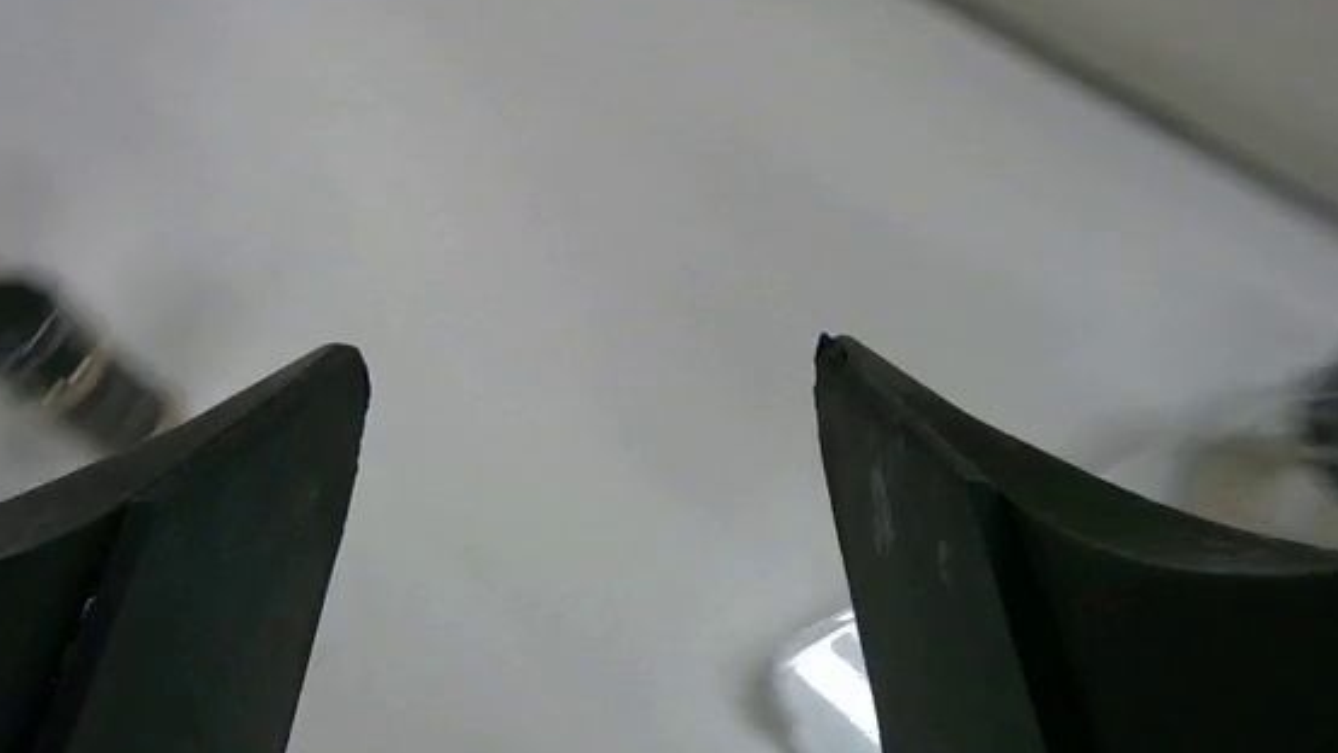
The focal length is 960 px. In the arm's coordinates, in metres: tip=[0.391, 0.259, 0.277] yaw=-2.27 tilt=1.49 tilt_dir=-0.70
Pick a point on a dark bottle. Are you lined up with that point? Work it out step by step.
Dark bottle: at (49, 351)
Going straight down, the gripper lands at: (623, 680)
Offset right in the picture ≈ -0.193 m
Offset up in the picture ≈ 0.086 m
Picture right, in the arm's axes = (cos(yaw), sin(yaw)) = (cos(-2.27), sin(-2.27)) = (-0.644, -0.765)
Picture up, in the arm's axes = (-sin(yaw), cos(yaw)) = (0.765, -0.644)
Move = offset right × picture right + offset up × picture up = -0.193 × (-0.644, -0.765) + 0.086 × (0.765, -0.644) = (0.190, 0.092) m
Target = tip + move = (0.391, 0.259) + (0.190, 0.092) = (0.581, 0.351) m
Distance to move = √(0.190² + 0.092²) = 0.211 m
Lined up (within 0.02 m)? 0.211 ≥ 0.02, so no
